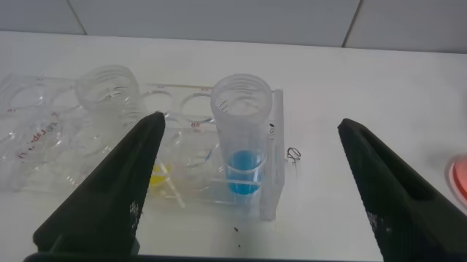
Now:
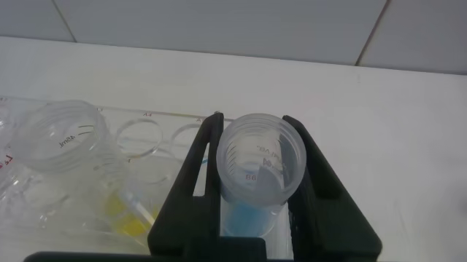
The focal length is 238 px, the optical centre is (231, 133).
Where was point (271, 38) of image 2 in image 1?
[266, 22]
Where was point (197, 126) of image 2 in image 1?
[201, 94]
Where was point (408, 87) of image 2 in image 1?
[386, 65]
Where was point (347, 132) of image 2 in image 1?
[330, 101]
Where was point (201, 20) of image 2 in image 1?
[205, 6]
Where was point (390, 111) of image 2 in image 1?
[369, 85]
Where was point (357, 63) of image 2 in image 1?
[343, 45]
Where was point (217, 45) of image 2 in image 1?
[219, 29]
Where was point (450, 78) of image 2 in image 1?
[423, 58]
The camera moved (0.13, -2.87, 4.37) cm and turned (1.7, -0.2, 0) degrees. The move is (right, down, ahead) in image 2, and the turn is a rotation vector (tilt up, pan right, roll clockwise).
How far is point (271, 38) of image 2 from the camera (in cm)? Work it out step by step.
Same point in image 1: (266, 22)
Lens distortion: small
Corrected for the turn = (266, 22) rotated by (-1.7, 0.2, 0) degrees = (266, 30)
Disparity in y = 30 - 38 = -8 px, too small to triangulate
Estimated depth ~ 29.9 cm
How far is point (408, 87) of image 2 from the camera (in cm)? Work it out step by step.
Same point in image 1: (386, 65)
Lens distortion: small
Corrected for the turn = (386, 65) rotated by (-1.7, 0.2, 0) degrees = (386, 72)
Disparity in x = 386 - 408 = -22 px
Pixels from centre = 386 - 231 = 155 px
Depth = (focal length * move right - pixels from centre * move ahead) / disparity = (238 * 0.13 - 155 * 4.37) / (-22) = (30.94 - 677.35) / (-22) = -646.41 / (-22) = 29.4 cm
